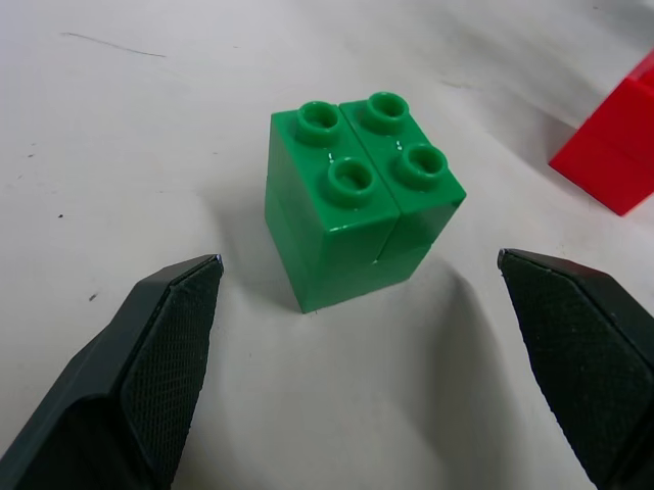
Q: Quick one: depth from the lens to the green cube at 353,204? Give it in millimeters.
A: The green cube at 353,204 sits about 75 mm away.
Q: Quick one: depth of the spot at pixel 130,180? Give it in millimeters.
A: The spot at pixel 130,180 sits about 113 mm away.
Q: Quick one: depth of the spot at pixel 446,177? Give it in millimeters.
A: The spot at pixel 446,177 sits about 84 mm away.
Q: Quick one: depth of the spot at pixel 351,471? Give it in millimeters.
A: The spot at pixel 351,471 sits about 82 mm away.
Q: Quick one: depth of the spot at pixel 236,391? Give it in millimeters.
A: The spot at pixel 236,391 sits about 87 mm away.
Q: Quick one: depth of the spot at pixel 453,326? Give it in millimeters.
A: The spot at pixel 453,326 sits about 103 mm away.
